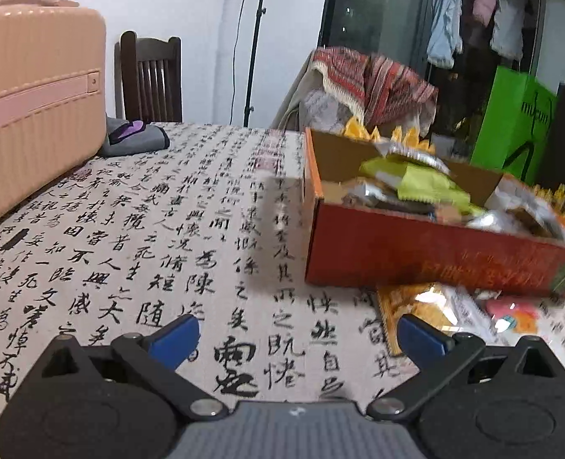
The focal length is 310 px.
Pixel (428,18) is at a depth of 153.4 cm.
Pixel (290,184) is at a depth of 40.3 cm.
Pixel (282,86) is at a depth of 166.1 cm.
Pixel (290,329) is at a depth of 19.4 cm.
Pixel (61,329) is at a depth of 15.9 cm.
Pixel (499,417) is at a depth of 4.4 cm.
